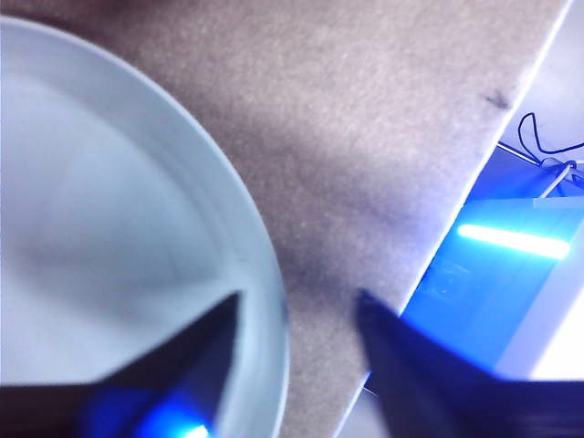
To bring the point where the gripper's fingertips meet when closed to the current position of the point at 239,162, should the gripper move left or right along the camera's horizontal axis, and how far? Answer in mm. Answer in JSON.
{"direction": "left", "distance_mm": 20}

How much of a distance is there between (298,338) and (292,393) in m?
0.02

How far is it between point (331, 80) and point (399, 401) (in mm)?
98

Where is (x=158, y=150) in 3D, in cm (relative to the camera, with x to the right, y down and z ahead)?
(-4.5, -2.2, 13.4)

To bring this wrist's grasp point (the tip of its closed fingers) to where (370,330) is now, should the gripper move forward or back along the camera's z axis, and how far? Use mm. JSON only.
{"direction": "back", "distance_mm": 26}

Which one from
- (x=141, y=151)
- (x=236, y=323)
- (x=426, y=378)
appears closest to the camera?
(x=426, y=378)

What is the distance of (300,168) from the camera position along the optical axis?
142 millimetres

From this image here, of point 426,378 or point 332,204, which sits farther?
point 332,204

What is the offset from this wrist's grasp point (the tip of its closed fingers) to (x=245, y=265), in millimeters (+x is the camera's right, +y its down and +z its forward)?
(-17, -12, 4)

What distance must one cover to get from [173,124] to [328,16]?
6.1 cm

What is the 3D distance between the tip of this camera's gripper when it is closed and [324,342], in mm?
23

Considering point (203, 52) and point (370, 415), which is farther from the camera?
point (370, 415)

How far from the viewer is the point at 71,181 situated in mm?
137

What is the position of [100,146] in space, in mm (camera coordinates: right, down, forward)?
(-64, -24, 135)

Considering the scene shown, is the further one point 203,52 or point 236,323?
point 203,52

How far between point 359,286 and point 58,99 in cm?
11.6

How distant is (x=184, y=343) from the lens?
0.10 metres

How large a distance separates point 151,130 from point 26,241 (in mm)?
58

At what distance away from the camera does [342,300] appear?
0.14 metres

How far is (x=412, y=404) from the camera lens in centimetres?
8.2

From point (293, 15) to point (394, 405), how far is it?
4.67 inches

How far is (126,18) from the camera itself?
136 millimetres

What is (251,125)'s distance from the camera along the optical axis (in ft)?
0.46

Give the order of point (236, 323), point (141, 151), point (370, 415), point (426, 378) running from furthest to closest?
point (370, 415) > point (141, 151) > point (236, 323) > point (426, 378)

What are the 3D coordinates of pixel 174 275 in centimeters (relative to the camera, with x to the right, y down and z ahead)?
(-4.1, 1.9, 13.9)

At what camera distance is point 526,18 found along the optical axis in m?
0.13

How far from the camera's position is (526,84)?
0.13m
